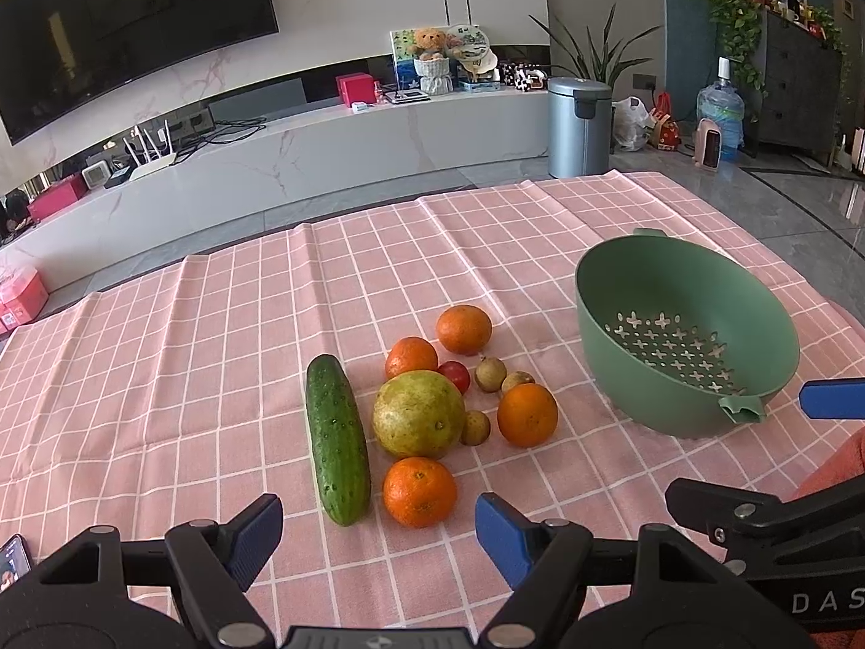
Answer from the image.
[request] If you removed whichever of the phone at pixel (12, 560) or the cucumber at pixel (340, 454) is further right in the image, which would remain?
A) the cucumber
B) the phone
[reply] B)
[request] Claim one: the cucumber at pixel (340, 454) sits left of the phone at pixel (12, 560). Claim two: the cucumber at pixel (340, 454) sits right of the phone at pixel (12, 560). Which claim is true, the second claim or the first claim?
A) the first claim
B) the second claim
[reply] B)
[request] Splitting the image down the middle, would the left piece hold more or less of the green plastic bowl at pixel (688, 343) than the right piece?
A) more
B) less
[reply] B)
